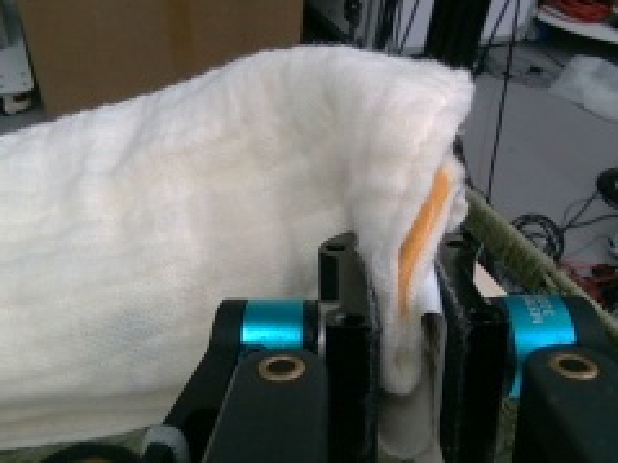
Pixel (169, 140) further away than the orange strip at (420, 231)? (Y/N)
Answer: Y
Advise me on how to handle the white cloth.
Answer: Hold it firmly by the edge and lift it slowly so it doesn't slip or snag.
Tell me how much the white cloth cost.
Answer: Can't tell its price from the photo
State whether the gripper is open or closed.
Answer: Closed on the cloth
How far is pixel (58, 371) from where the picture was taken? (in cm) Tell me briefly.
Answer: It's 14.0 centimeters away.
